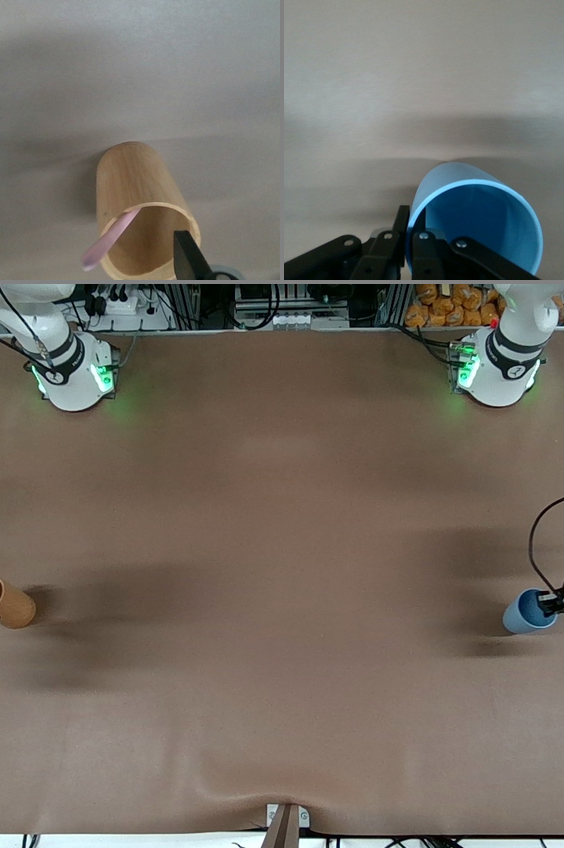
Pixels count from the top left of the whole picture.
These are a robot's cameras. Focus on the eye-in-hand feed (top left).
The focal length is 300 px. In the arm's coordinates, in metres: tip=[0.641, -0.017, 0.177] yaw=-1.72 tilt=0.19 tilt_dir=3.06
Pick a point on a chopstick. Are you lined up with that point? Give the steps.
Chopstick: at (106, 241)
Going straight down, the gripper lands at: (92, 133)
Error right in the image ≈ 0.012 m
Error up in the image ≈ -0.026 m
Image right, in the arm's axes = (cos(yaw), sin(yaw)) = (cos(-1.72), sin(-1.72)) = (-0.149, -0.989)
Image up, in the arm's axes = (-sin(yaw), cos(yaw)) = (0.989, -0.149)
Move = error right · image right + error up · image up = 0.012 · (-0.149, -0.989) + (-0.026) · (0.989, -0.149) = (-0.028, -0.008) m
Target = tip + move = (0.641, -0.017) + (-0.028, -0.008) = (0.613, -0.025) m
Length of the move = √((-0.028)² + (-0.008)²) = 0.029 m
Lined up (within 0.02 m)? 0.029 ≥ 0.02, so no
